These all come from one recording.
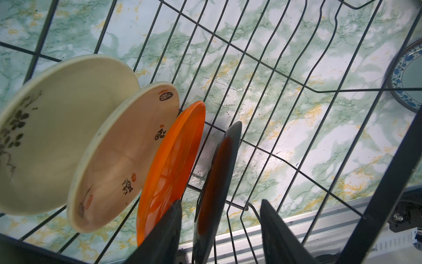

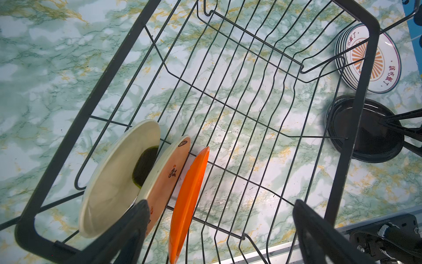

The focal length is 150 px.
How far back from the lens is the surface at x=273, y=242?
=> The image puts the surface at x=273, y=242 at a depth of 31.9 cm.
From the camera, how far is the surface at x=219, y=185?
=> Relative to the camera, the surface at x=219, y=185 sits at a depth of 31.0 cm.
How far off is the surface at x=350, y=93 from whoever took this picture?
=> The surface at x=350, y=93 sits 40.2 cm from the camera.
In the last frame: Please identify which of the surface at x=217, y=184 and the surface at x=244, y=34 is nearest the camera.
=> Comparing how far the surface at x=217, y=184 and the surface at x=244, y=34 are from the camera, the nearer is the surface at x=217, y=184.
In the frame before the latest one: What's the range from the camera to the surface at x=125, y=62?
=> Seen from the camera, the surface at x=125, y=62 lies at a depth of 22.8 cm.
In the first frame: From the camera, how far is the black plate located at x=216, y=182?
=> The black plate located at x=216, y=182 sits 11.7 cm from the camera.
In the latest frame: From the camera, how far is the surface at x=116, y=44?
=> The camera depth at the surface at x=116, y=44 is 31.0 cm.
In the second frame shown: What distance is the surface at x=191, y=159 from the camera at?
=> The surface at x=191, y=159 has a depth from the camera of 30.6 cm.
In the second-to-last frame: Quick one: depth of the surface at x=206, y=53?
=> Relative to the camera, the surface at x=206, y=53 sits at a depth of 23.6 cm.
